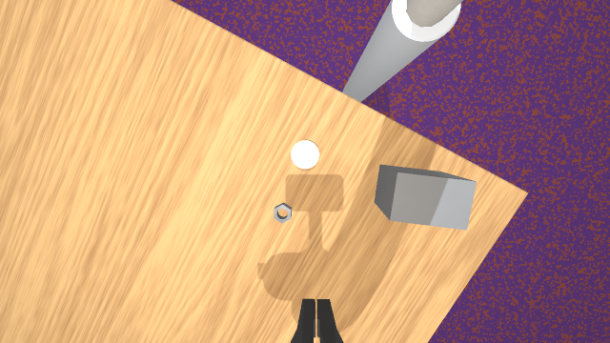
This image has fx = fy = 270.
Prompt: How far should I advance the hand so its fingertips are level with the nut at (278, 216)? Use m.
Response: 0.250 meters.

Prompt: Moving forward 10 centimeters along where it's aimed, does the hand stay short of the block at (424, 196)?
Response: yes

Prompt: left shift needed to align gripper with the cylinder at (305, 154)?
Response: yes

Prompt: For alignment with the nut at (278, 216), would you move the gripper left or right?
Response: From what I can see, left.

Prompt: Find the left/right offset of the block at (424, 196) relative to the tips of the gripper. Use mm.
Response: It comes to 130 millimeters right.

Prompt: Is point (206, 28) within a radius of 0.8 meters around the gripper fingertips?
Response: yes

